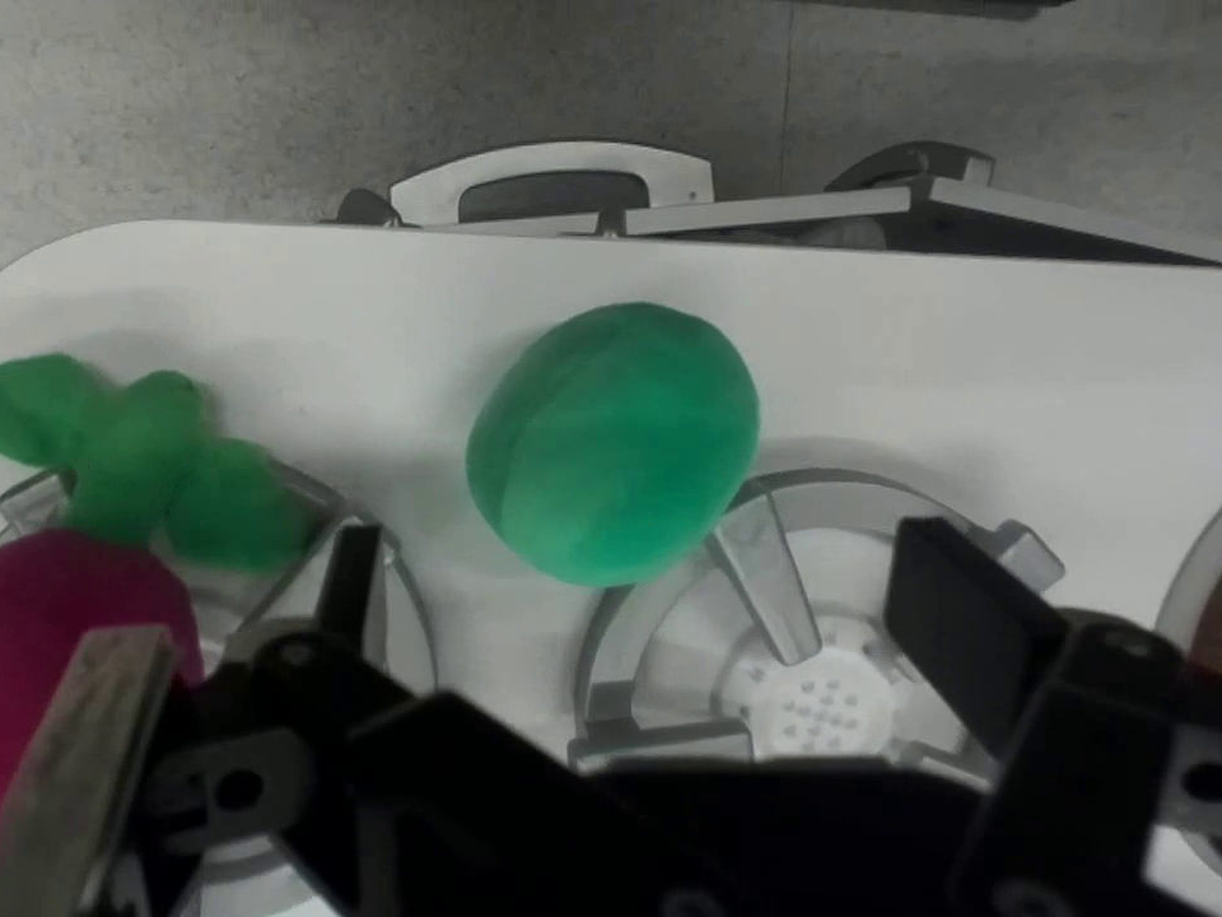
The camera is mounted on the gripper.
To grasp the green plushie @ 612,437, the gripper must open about 6.1 cm.
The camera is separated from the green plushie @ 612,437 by 20.4 cm.
